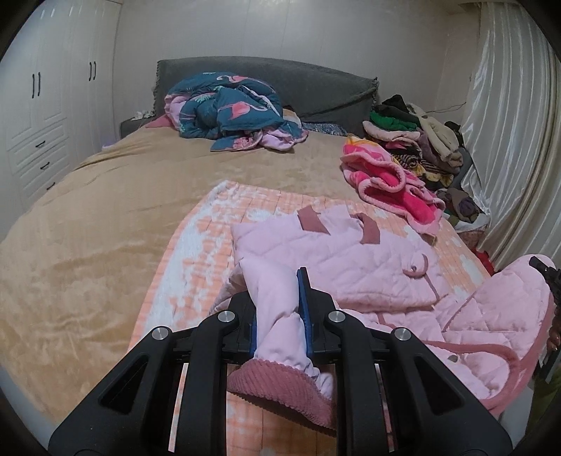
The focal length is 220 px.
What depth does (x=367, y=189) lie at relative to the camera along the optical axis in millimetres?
782

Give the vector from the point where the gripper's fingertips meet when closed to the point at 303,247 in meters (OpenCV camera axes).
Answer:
(0.045, 0.010, 0.273)

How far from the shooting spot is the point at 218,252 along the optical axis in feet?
1.517

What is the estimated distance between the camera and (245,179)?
78.3cm

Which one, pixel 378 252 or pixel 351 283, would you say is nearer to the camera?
pixel 351 283

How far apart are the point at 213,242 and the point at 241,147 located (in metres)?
0.700

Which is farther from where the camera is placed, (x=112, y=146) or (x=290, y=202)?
(x=112, y=146)

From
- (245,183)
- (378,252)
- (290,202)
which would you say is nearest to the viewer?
(378,252)

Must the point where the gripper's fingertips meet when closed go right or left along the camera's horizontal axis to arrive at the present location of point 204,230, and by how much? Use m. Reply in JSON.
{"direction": "left", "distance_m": 0.187}

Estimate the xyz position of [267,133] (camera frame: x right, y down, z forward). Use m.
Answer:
(-0.067, -0.479, 1.065)

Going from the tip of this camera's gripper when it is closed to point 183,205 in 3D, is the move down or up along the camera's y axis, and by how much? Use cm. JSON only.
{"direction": "up", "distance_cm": 9.1}

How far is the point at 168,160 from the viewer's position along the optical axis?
0.874m

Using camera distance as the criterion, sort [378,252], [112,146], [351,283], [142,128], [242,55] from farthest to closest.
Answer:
1. [242,55]
2. [142,128]
3. [112,146]
4. [378,252]
5. [351,283]

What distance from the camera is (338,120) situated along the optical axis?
1.782 metres

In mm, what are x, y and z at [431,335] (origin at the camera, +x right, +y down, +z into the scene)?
(298, 218, 300)

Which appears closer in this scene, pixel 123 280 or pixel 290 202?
pixel 123 280

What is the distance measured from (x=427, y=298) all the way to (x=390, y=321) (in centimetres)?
9.7

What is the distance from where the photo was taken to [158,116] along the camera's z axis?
5.399 feet

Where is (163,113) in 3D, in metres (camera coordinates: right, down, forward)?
(-1.091, -1.044, 1.619)

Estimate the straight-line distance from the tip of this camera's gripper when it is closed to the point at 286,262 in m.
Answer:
0.241

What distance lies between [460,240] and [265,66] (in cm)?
194.7

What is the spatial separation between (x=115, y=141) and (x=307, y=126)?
226.2 centimetres

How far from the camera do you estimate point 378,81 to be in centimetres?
161.5

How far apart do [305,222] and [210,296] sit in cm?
28.3

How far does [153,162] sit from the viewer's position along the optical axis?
83.7cm

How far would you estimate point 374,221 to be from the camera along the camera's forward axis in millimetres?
580

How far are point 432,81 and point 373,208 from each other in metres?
2.274
